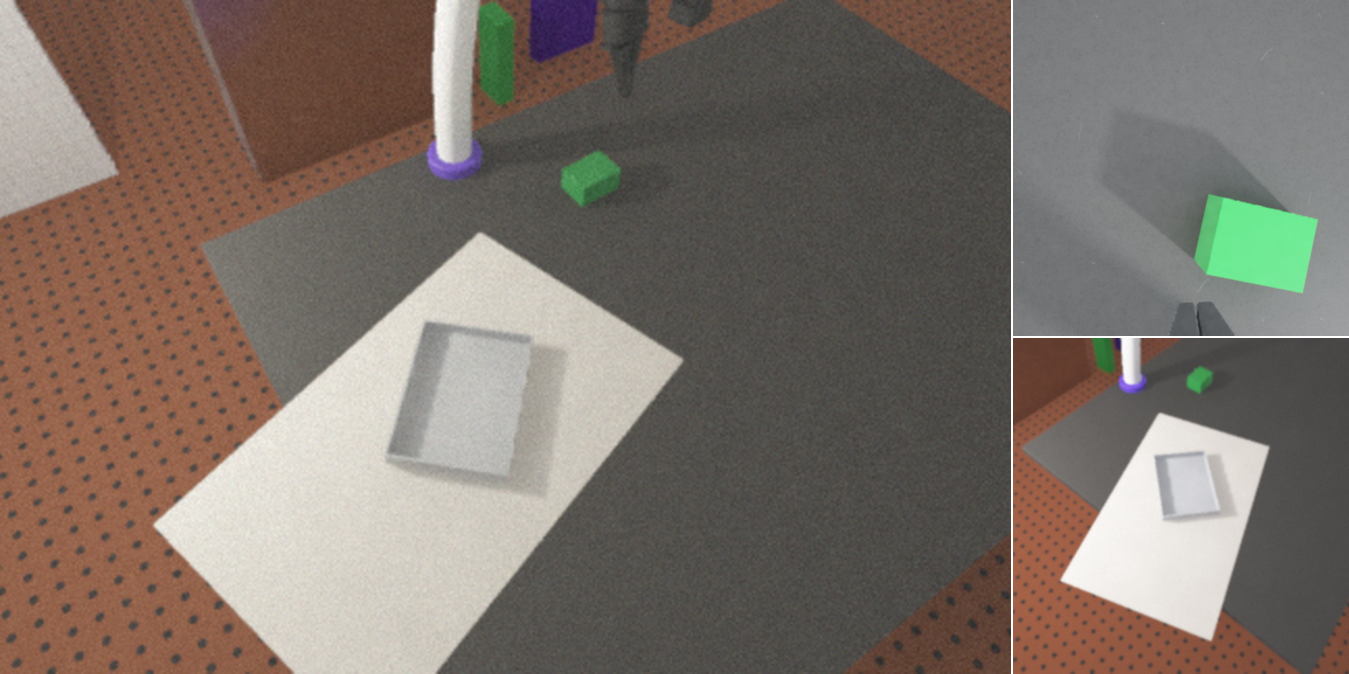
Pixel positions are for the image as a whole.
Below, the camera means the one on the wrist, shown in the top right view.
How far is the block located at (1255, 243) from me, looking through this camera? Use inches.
9.6 inches
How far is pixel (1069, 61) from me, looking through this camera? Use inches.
10.3 inches
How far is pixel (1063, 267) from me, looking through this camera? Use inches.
10.2 inches
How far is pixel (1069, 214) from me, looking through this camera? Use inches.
10.2 inches
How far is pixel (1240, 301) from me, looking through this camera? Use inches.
11.2 inches
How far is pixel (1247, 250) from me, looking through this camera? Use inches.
9.5 inches
